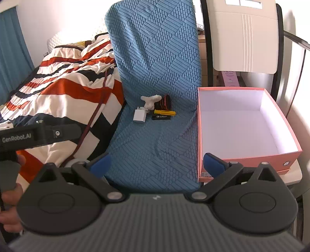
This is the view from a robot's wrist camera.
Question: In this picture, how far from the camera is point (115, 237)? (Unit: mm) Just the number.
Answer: 33

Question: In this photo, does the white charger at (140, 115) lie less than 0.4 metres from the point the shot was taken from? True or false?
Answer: false

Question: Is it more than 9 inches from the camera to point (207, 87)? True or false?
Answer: true

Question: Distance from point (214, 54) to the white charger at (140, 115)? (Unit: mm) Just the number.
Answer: 399

